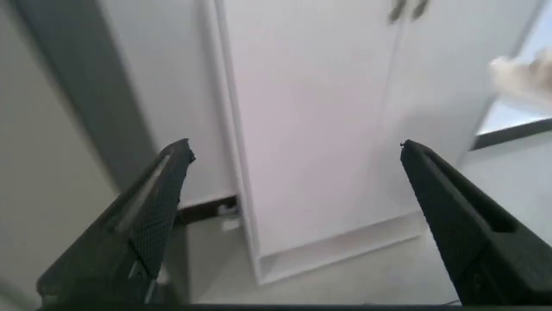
From where this photo was taken, how far away is the surface at 21,258? [inches] A rough figure will do.
=> 18 inches
Tell me the distance from the viewpoint to the surface at 347,19. [inches] A rough figure will do.
=> 14 inches
When you look at this photo, can you tell me which of the two, the surface at 354,77 or the surface at 405,131, is positioned farther away from the camera that took it?
=> the surface at 405,131
Quick check: how far is the surface at 347,19 from the surface at 354,77? [inches] A rough figure will do.
=> 3 inches
What depth would a depth sensor at the camera report for the surface at 338,218? [inches] A rough figure will do.
=> 26 inches
How far off is the surface at 132,34 from whoever took this picture? [inches] A rough figure will do.
=> 22 inches
what is distance of the surface at 448,96 to the camera
[inches] A rough figure will do.
=> 20 inches
